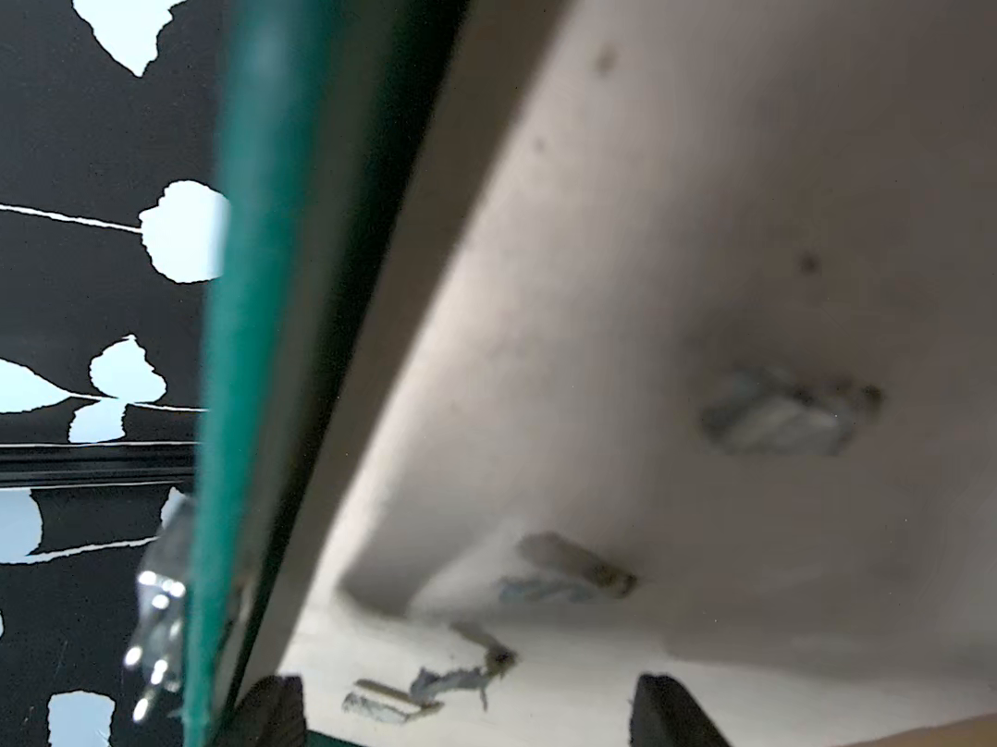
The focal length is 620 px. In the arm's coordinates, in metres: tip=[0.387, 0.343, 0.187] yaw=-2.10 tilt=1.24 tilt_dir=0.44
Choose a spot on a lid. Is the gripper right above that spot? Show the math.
Lid: at (827, 160)
Where the gripper would land: (572, 679)
Gap right in the image ≈ 0.064 m
Gap up in the image ≈ 0.057 m
Image right, in the arm's axes = (cos(yaw), sin(yaw)) = (cos(-2.10), sin(-2.10)) = (-0.505, -0.863)
Image up, in the arm's axes = (-sin(yaw), cos(yaw)) = (0.863, -0.505)
Move = gap right * image right + gap up * image up = 0.064 * (-0.505, -0.863) + 0.057 * (0.863, -0.505) = (0.017, -0.084) m
New position = tip + move = (0.387, 0.343) + (0.017, -0.084) = (0.404, 0.259) m
Distance to move = sqrt(0.017^2 + (-0.084)^2) = 0.086 m
Lined up (within 0.02 m)? 0.086 >= 0.02, so no
